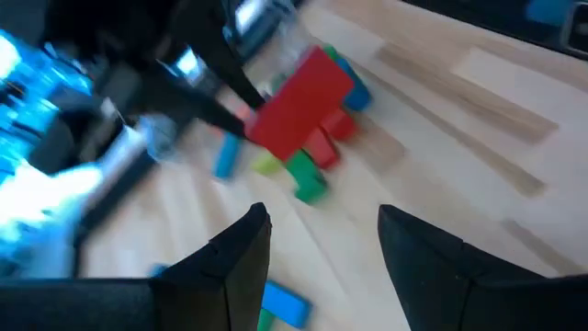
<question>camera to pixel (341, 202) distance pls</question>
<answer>313 millimetres, roughly.</answer>
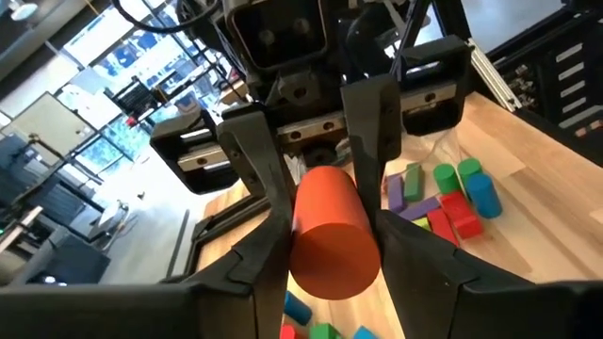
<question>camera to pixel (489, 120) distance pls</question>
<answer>532 millimetres, roughly.</answer>
